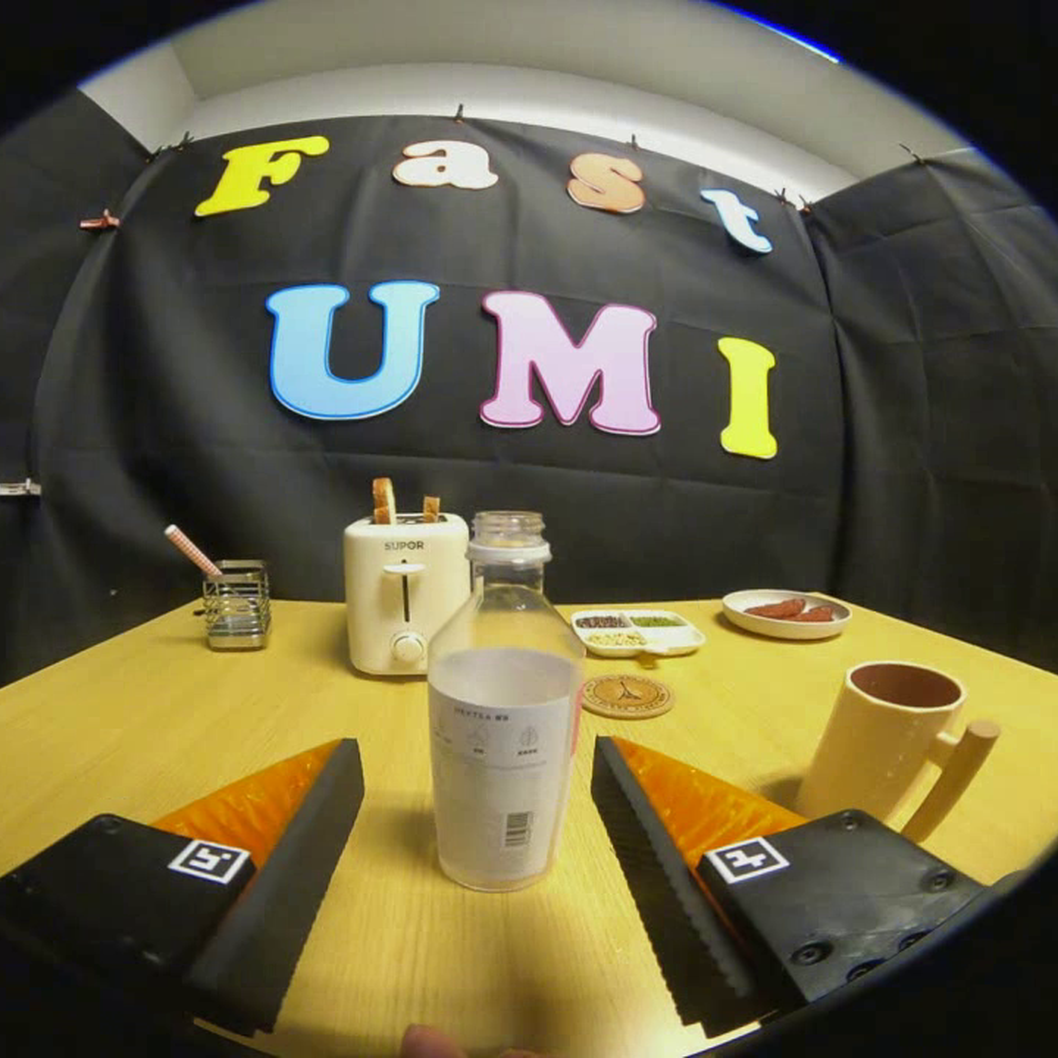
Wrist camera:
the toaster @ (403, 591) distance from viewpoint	42.3 cm
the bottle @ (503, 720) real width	5.6 cm
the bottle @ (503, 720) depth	15.5 cm
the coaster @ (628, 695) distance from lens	40.8 cm
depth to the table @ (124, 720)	29.9 cm
